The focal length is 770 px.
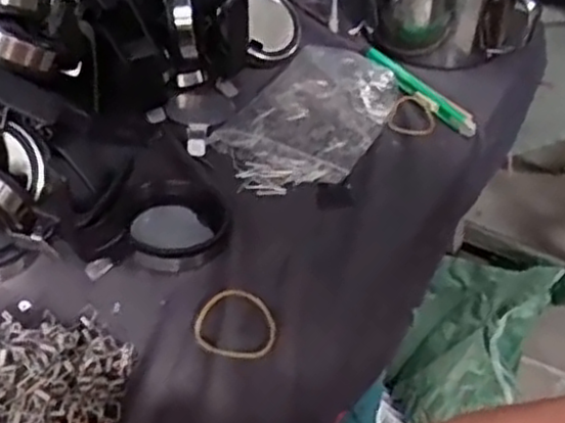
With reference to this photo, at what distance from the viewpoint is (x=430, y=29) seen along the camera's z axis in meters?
0.677

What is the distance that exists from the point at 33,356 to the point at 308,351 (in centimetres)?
14.8

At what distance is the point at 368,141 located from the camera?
23.12 inches

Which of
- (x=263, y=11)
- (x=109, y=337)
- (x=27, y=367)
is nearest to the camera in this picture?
(x=27, y=367)

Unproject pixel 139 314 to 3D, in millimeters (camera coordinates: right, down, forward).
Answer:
(-85, 61, 456)

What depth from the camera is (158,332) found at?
17.54 inches

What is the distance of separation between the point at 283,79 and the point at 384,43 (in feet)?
0.352

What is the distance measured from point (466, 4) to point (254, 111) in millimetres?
202

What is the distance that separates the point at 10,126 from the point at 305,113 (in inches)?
8.78

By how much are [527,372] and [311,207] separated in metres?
0.653

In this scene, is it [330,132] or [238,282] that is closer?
[238,282]

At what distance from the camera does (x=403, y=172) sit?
56.1 centimetres

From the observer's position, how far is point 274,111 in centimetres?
60.6

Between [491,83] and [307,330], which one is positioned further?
[491,83]

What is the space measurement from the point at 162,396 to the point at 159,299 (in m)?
0.069

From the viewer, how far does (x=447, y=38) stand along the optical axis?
678mm

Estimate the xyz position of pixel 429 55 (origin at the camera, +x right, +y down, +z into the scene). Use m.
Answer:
(0.130, -0.138, 0.676)

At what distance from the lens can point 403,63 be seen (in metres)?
0.672

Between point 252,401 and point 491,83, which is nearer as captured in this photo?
point 252,401

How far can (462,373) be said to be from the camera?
912 mm

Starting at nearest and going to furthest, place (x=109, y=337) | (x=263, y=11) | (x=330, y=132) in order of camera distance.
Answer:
(x=109, y=337) → (x=330, y=132) → (x=263, y=11)

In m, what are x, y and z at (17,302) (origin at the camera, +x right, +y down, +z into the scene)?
(-0.159, 0.055, 0.464)

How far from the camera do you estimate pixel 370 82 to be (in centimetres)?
63.0
